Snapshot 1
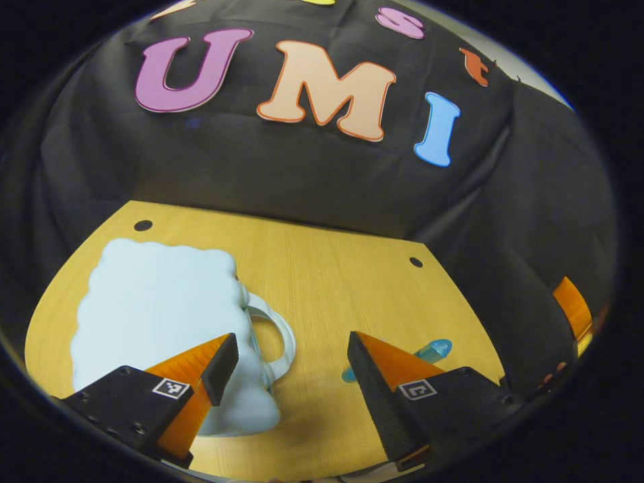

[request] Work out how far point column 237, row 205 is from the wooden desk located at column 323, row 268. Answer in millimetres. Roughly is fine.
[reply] approximately 316 millimeters
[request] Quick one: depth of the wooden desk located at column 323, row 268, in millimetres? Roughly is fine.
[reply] approximately 515 millimeters
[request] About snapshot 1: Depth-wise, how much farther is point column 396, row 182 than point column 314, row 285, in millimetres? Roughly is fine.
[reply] approximately 154 millimeters
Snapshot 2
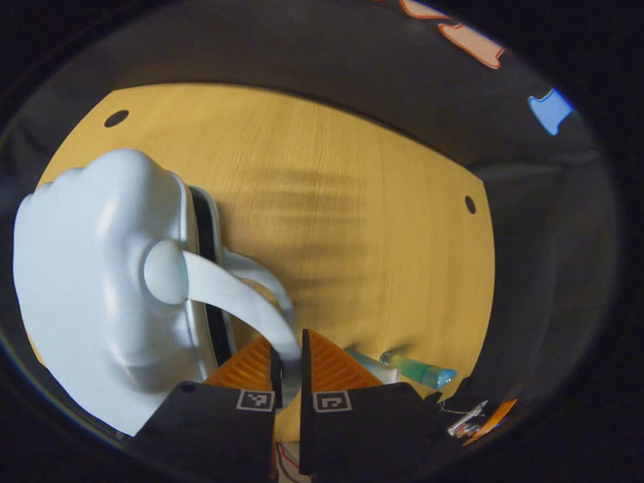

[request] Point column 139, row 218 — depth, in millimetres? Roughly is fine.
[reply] approximately 67 millimeters
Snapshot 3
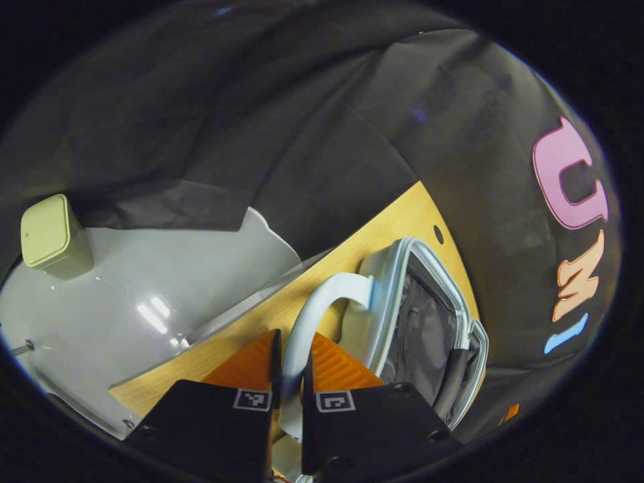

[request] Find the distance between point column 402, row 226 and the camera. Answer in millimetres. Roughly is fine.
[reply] approximately 369 millimeters
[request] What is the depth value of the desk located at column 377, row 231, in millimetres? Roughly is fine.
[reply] approximately 302 millimeters
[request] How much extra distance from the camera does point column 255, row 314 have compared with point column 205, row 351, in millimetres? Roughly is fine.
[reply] approximately 35 millimeters
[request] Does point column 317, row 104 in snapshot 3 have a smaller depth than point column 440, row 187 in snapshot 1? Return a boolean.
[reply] true
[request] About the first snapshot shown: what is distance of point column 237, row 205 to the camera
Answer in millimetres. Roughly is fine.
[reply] approximately 580 millimeters
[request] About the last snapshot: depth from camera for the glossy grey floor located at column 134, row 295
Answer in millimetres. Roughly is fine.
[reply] approximately 558 millimeters
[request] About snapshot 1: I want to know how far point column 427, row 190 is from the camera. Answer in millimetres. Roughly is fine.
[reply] approximately 647 millimeters
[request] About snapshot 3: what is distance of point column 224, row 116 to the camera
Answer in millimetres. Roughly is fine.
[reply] approximately 390 millimeters
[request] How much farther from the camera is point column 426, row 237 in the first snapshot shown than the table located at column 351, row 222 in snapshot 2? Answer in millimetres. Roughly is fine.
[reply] 463 millimeters
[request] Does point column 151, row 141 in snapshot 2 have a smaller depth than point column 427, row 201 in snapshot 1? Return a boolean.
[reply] true
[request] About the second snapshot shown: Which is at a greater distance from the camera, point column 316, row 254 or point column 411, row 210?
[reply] point column 411, row 210
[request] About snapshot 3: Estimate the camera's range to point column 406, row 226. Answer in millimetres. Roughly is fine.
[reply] approximately 381 millimeters
